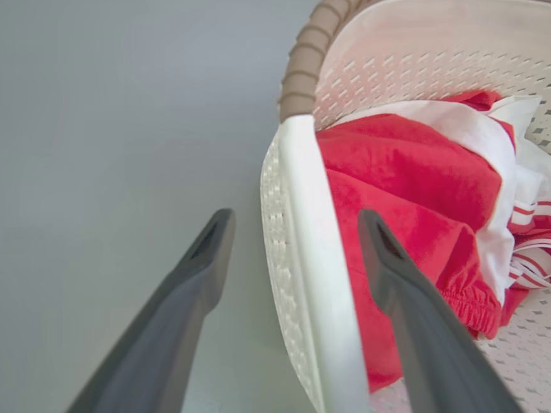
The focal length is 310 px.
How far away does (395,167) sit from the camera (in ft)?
0.555

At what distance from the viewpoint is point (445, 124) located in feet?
0.628

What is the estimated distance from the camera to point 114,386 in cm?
5.7

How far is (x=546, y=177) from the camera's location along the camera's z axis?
228mm

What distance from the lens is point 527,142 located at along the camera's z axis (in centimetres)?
23.3
